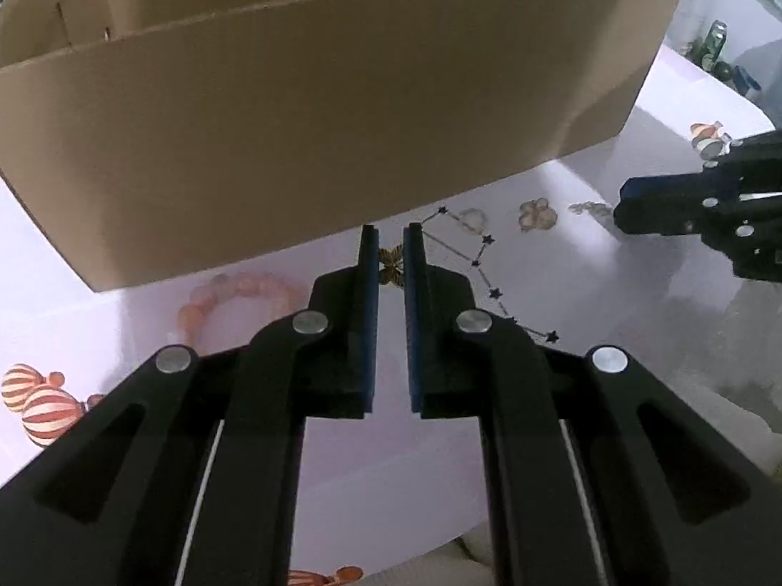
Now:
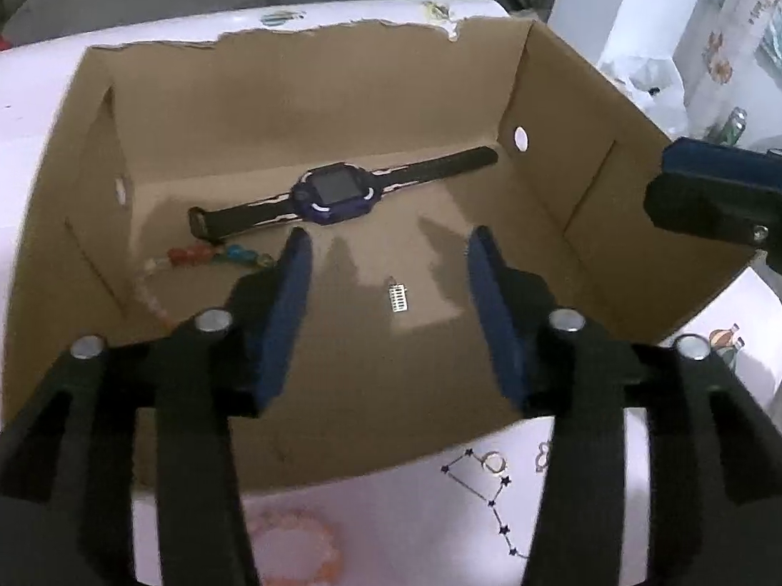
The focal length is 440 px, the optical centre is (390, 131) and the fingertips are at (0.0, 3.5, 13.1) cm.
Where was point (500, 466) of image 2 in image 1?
[480, 224]
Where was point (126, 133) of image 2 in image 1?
out of view
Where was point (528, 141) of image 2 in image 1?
out of view
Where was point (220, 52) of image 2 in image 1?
out of view
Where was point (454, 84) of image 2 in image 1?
out of view
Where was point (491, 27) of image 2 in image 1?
out of view
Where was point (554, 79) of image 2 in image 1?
out of view
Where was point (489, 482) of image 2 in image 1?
[470, 241]
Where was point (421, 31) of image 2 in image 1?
out of view
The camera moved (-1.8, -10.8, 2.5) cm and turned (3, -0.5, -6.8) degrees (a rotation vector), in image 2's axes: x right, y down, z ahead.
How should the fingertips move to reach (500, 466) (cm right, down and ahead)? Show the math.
Match in image 1: (480, 224)
Lens distortion: too large to triangulate
Estimated depth ≈ 16.5 cm
Right of the camera ≈ 5.4 cm
Down from the camera ≈ 16.5 cm
From the fingertips = (right, down, depth) - fingertips = (5.4, 16.5, 16.5) - (0.0, 3.5, 13.1) = (5.4, 13.0, 3.4) cm
Would the fingertips close on that exact spot? no
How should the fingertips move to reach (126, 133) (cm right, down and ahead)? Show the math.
Match in image 1: out of view, so can't triangulate
Estimated depth ≈ 23.8 cm
Right of the camera ≈ -16.4 cm
Down from the camera ≈ 0.1 cm
From the fingertips = (right, down, depth) - fingertips = (-16.4, 0.1, 23.8) - (0.0, 3.5, 13.1) = (-16.4, -3.4, 10.7) cm
Would the fingertips close on that exact spot? no
